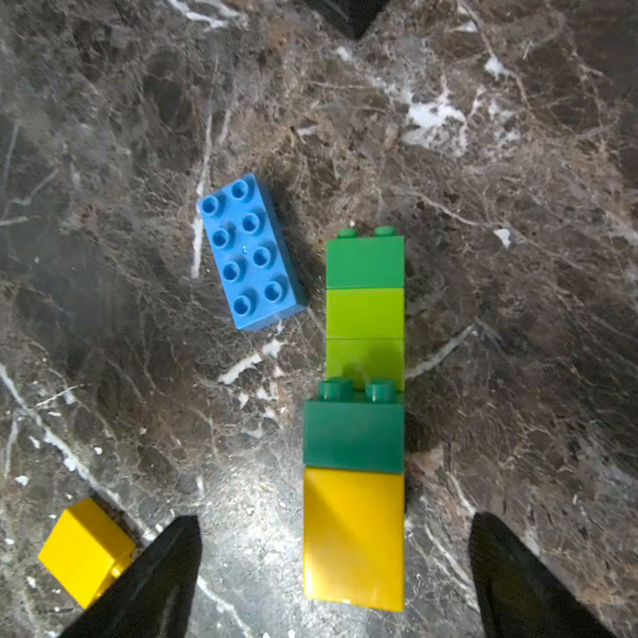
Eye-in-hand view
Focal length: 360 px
Prompt: For an observer way out past the blue brick seen at (243,227) and the green brick seen at (352,426), facing the camera, which would be the foreground object, the blue brick seen at (243,227) or the green brick seen at (352,426)?
Response: the blue brick

Prompt: Claim one: the blue brick seen at (243,227) sits left of the green brick seen at (352,426). Claim two: the blue brick seen at (243,227) sits right of the green brick seen at (352,426). Which claim is false, the first claim or the second claim?
Response: the second claim

Prompt: To line the blue brick seen at (243,227) up horizontally with the green brick seen at (352,426) in the image, which way should it slide, right or left?
Response: right

Prompt: Advising a photographer using on-camera flash on two matching objects: which risks being overexposed, the green brick seen at (352,426) or the blue brick seen at (243,227)?
Response: the green brick

